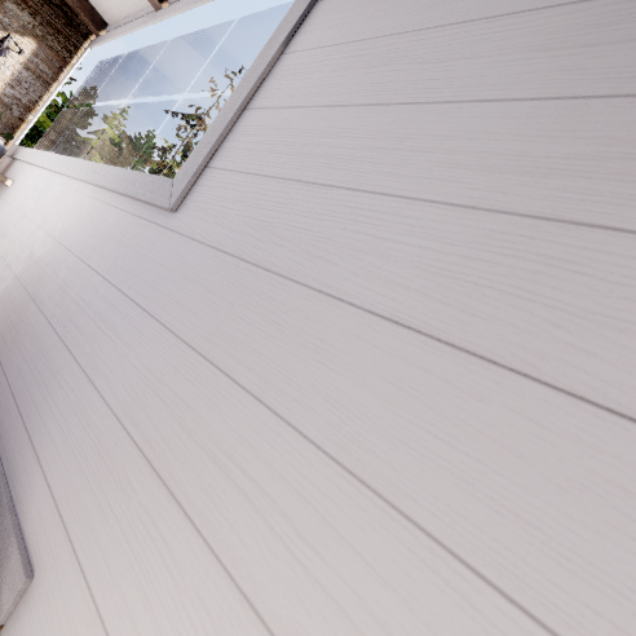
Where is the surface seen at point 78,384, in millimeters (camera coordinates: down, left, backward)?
(168, 622, -1088)

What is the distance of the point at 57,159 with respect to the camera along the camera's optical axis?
84.3 inches

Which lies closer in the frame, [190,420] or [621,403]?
[621,403]

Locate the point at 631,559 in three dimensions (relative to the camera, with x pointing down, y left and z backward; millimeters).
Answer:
(222, -292, -401)

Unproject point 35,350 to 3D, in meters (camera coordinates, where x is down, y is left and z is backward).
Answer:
(0.10, 0.89, -1.32)

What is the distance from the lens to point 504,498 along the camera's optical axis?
47 cm

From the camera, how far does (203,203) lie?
112 cm

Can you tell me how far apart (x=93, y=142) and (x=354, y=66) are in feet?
231

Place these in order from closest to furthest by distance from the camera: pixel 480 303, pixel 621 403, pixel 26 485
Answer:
1. pixel 621 403
2. pixel 480 303
3. pixel 26 485

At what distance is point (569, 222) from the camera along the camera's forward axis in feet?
1.81

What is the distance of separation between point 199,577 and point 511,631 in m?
0.44

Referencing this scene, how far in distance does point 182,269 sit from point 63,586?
68 cm

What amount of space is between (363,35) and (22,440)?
1.40 metres

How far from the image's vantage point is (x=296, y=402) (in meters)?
0.68

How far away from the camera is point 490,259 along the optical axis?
59cm

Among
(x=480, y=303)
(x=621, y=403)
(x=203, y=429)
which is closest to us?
(x=621, y=403)

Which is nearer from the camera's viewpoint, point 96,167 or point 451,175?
point 451,175

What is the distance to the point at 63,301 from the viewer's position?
1361 mm

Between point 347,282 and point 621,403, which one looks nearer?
point 621,403

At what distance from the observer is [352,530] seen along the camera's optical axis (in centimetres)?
55

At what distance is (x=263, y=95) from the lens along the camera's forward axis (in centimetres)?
120

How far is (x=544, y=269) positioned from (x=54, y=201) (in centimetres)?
211

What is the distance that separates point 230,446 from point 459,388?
0.40m
